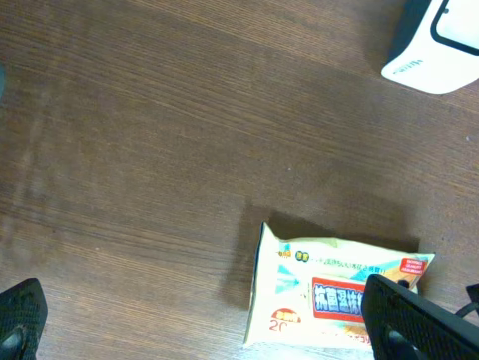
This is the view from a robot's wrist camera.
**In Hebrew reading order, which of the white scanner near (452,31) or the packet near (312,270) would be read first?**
the white scanner

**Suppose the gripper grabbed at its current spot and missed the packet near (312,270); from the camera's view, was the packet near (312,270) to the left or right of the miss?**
right

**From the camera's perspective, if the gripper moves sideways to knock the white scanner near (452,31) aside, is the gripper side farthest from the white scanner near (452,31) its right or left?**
left

